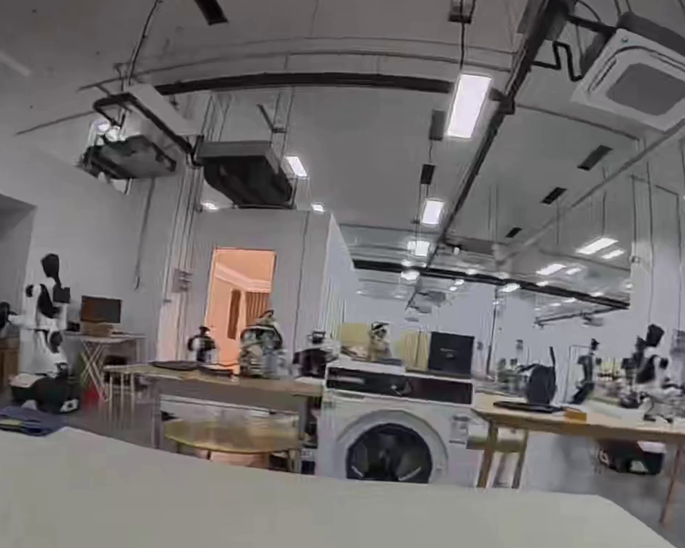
[request] Could you estimate how far the pale green bed cover seen at column 170, row 542 is from the camera?
a) 1.8 feet
b) 1.3 feet
[reply] a
[request] How far does the surface at column 278, row 99 sit from the pale green bed cover seen at column 170, row 542?
a) 13.2 feet
b) 48.7 feet
c) 6.9 feet
d) 25.4 feet
[reply] d
[request] Please report the distance between the lens and the surface at column 471, row 519.
a) 12.2 feet
b) 2.6 feet
c) 5.6 feet
[reply] b
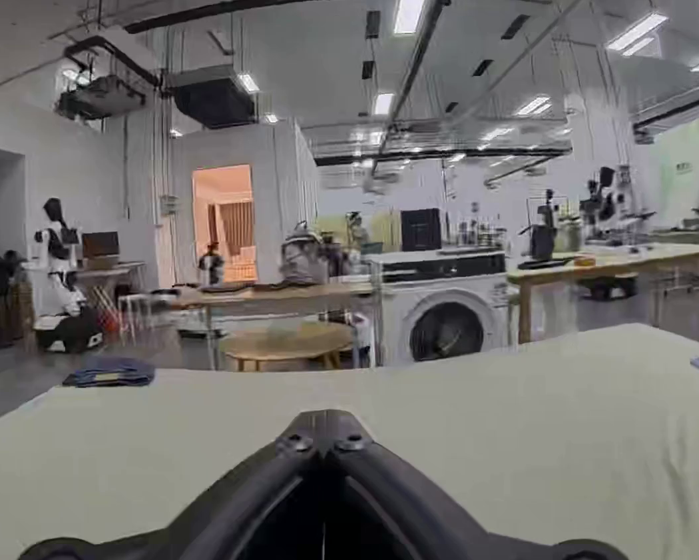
[request] Could you estimate how far the surface at column 427, row 435 is from the camera?
a) 5.3 feet
b) 1.1 feet
c) 11.6 feet
d) 2.4 feet
[reply] d
[request] How far does the surface at column 186, row 246 sit from the cover seen at column 475, row 425?
a) 11.3 feet
b) 21.6 feet
c) 41.3 feet
[reply] b
[request] Please report the distance between the lens and the cover seen at column 475, row 425.
a) 3.9 feet
b) 2.5 feet
c) 1.6 feet
[reply] b
